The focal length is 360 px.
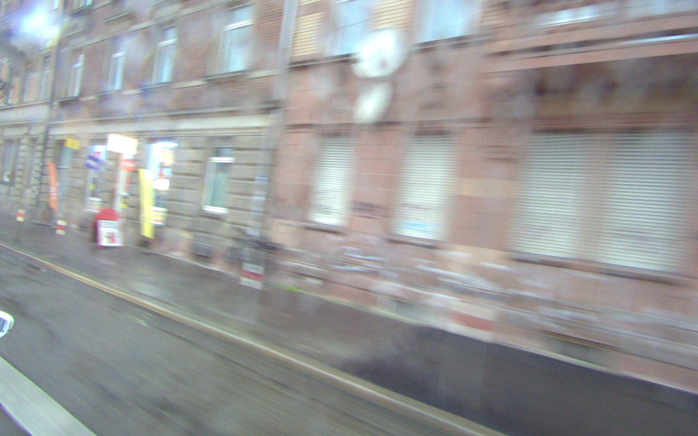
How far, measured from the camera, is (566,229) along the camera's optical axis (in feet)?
18.2

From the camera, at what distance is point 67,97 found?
1465 cm

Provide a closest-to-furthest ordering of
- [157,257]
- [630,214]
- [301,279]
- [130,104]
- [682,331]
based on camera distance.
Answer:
[682,331], [630,214], [301,279], [157,257], [130,104]

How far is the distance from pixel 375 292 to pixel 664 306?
13.8 ft

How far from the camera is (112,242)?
1022 centimetres

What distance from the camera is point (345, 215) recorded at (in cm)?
762

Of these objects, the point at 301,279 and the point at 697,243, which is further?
the point at 301,279

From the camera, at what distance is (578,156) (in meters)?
5.58

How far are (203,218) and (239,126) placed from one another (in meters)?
2.56

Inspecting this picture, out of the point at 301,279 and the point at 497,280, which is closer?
the point at 497,280

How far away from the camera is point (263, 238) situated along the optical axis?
27.6 ft

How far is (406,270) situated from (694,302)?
3917mm

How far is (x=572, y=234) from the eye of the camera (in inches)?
218

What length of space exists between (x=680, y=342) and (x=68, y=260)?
11.1m

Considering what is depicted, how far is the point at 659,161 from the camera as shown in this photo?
16.7 feet

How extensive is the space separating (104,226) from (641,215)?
1216 centimetres

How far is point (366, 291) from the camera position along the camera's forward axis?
22.3 feet

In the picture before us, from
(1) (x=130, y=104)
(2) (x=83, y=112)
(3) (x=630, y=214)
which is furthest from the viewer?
(2) (x=83, y=112)

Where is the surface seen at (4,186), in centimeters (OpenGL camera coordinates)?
(-1647, 191, -1709)

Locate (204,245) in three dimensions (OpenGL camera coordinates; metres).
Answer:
(-3.79, -0.45, -9.33)

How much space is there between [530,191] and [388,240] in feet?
8.36

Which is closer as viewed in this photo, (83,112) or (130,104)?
(130,104)

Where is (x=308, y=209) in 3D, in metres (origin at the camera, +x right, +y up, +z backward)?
(-0.94, 0.39, -7.99)
